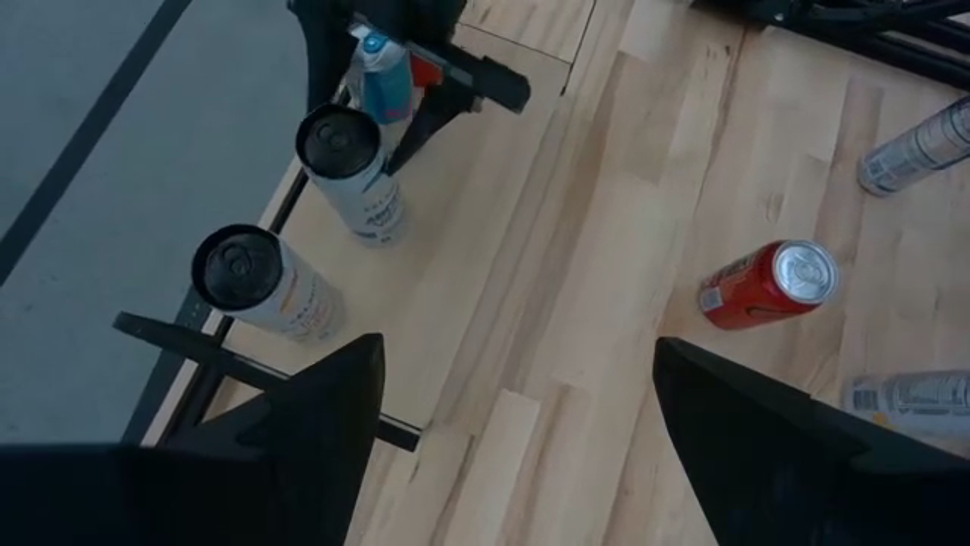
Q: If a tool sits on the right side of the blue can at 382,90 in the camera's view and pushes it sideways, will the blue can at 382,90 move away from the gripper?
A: Yes.
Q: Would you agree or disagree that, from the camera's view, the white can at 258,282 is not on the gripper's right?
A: Agree.
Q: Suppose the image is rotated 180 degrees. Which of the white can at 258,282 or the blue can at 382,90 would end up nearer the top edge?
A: The white can.
